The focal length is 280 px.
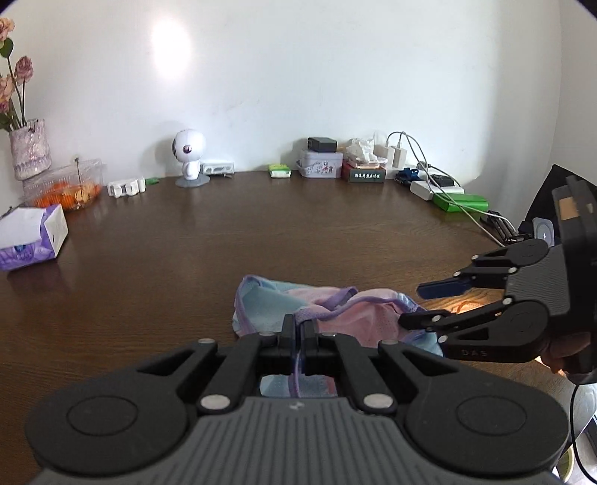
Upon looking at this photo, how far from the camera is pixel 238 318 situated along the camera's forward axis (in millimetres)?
254

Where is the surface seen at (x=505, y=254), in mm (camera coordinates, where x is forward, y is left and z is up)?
(207, -194, -3)

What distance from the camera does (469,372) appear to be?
0.06 metres

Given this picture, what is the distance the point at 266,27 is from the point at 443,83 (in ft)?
1.76

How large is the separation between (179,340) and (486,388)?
0.26 meters

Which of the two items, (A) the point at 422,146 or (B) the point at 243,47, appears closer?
(B) the point at 243,47

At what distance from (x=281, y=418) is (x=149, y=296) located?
0.983 feet

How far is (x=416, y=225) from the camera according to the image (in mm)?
495

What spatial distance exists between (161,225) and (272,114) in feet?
1.34

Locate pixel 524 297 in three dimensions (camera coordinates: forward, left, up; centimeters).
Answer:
(15.1, -16.6, -3.3)

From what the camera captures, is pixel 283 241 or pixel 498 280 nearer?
pixel 498 280

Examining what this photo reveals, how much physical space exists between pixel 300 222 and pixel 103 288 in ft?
1.07

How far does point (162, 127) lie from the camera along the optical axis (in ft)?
1.98

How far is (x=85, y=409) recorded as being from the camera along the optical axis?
0.144 feet

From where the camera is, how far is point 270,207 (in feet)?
1.71

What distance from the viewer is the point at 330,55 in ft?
1.90

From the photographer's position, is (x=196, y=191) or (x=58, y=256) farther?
(x=196, y=191)

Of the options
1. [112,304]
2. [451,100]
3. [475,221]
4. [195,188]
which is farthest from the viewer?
[451,100]

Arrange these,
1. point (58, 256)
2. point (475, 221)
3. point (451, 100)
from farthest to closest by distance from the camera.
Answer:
1. point (451, 100)
2. point (475, 221)
3. point (58, 256)

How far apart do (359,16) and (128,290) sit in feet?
2.59

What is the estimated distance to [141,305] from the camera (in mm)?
284

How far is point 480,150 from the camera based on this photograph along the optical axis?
787 mm

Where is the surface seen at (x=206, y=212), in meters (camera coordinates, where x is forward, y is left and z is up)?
(0.494, 0.169, 0.074)
